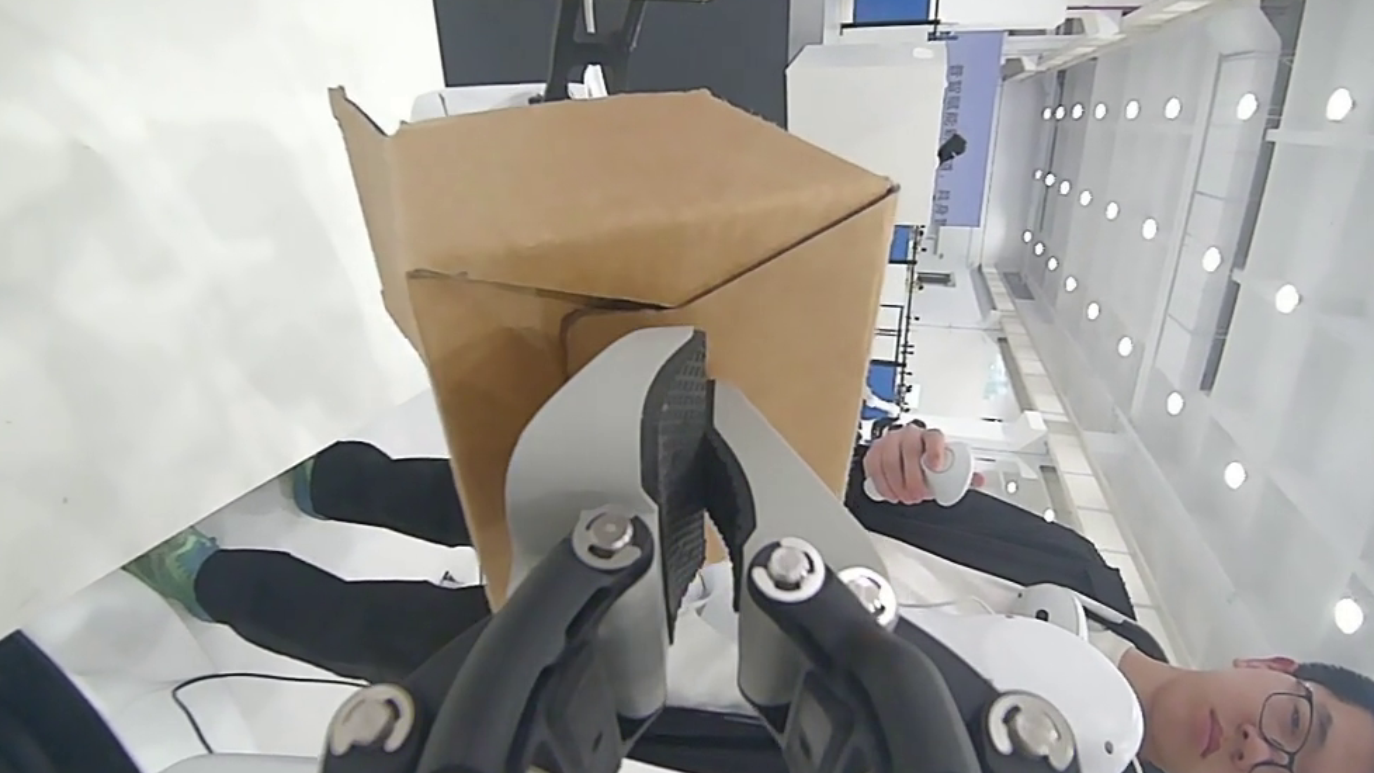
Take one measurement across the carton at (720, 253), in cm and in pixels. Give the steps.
True size ≈ 9.9 cm
Endpoints: (416, 346), (895, 201)
Apparent size = √((895 - 416)² + (346 - 201)²) = 500 px
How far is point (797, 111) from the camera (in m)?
1.061
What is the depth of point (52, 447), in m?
0.352
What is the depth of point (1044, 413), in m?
6.885
